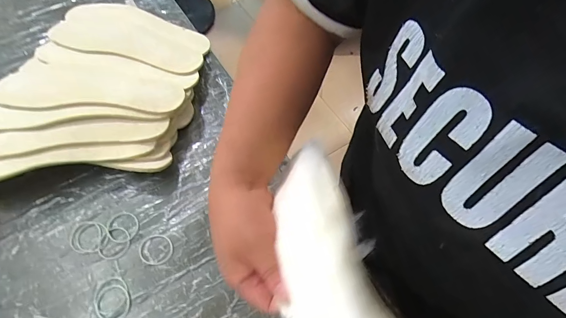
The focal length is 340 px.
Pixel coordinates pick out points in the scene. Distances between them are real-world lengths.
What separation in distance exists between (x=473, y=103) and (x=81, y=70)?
0.518m

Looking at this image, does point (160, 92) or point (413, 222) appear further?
point (160, 92)

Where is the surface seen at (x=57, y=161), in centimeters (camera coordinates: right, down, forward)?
(-29.2, 0.4, 43.5)

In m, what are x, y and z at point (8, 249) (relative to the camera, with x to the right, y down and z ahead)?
(-0.356, 0.117, 0.437)

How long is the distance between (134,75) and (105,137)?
0.114m

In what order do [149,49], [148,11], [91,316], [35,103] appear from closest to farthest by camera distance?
1. [91,316]
2. [35,103]
3. [149,49]
4. [148,11]

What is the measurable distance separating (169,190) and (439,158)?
37.0 cm

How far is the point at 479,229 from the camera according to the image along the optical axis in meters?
0.216

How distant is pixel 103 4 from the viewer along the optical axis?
619mm

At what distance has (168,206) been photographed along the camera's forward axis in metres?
0.465

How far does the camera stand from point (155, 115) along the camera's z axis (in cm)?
47.6

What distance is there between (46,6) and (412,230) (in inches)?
28.70

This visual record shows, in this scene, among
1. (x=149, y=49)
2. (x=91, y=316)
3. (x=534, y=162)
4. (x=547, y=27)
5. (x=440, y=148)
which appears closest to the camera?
(x=547, y=27)

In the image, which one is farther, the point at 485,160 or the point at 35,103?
the point at 35,103

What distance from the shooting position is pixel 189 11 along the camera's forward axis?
1788mm

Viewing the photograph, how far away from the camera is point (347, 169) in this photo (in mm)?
561

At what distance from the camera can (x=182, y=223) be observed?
1.489 feet

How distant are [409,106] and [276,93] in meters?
0.136

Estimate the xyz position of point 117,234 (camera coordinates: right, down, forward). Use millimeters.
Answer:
(-220, 100, 447)

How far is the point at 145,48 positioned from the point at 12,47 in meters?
0.243

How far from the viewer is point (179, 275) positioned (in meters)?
0.427

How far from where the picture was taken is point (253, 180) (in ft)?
0.978

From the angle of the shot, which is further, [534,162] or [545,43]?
[534,162]
